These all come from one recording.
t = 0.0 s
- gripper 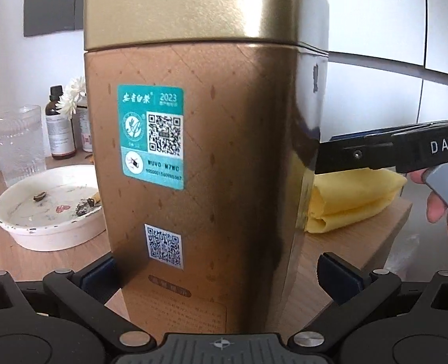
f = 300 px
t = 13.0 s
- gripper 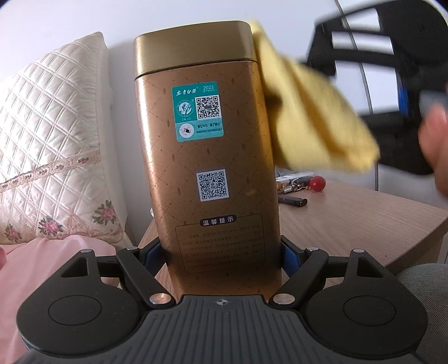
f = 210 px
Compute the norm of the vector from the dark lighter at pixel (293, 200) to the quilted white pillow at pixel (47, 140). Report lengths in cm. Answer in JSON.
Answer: {"estimate_cm": 49.7}
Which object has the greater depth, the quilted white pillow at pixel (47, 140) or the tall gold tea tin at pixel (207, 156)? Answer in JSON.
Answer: {"estimate": "quilted white pillow"}
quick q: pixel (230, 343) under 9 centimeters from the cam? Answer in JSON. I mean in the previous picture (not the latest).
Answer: {"estimate": true}
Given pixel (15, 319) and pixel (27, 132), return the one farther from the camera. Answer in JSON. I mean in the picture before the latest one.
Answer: {"estimate": "pixel (27, 132)"}
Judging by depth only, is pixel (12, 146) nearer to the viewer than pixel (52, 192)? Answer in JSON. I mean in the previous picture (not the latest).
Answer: {"estimate": false}
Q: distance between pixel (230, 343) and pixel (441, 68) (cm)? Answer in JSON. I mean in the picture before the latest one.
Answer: {"estimate_cm": 66.3}
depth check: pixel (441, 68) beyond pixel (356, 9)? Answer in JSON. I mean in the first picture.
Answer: {"estimate": false}
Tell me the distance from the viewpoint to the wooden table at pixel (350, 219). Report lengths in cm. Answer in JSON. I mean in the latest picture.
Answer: {"estimate_cm": 20.4}
